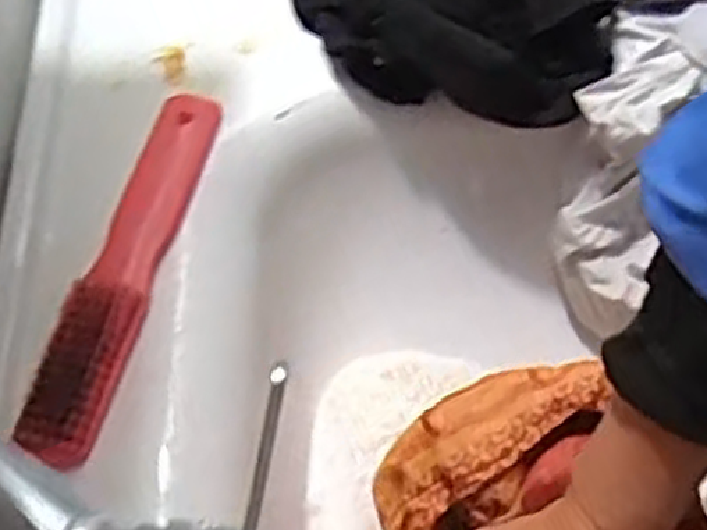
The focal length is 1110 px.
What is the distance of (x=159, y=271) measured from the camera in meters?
0.54

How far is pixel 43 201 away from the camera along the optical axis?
1.859 ft

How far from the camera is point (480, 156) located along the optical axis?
0.61 metres

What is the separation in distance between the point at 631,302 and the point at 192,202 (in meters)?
0.24

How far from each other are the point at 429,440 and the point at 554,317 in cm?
13.7

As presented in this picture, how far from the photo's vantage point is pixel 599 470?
435 millimetres

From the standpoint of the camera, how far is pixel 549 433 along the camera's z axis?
50.2 cm

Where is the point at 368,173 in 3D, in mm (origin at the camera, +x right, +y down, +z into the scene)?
(8, -51, 613)

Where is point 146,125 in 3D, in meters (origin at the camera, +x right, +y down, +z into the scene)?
(-0.110, -0.074, 0.605)

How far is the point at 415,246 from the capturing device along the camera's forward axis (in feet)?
2.04

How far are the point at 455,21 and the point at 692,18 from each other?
129mm

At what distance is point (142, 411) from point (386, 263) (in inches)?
6.96

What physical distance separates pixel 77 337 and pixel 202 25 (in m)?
0.21

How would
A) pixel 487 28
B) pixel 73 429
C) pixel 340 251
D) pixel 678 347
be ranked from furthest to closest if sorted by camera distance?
pixel 340 251 → pixel 487 28 → pixel 73 429 → pixel 678 347

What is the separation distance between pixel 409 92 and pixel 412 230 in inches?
3.06

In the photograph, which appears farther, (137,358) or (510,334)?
(510,334)

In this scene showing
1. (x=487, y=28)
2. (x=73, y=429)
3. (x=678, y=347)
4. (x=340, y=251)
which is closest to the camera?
(x=678, y=347)

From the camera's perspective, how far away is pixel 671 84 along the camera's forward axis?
0.56 m

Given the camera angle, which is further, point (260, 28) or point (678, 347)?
point (260, 28)

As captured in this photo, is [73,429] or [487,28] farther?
[487,28]

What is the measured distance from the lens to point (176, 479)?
49.1cm

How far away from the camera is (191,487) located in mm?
490

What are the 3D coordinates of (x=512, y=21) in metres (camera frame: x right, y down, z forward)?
(0.082, -0.125, 0.566)
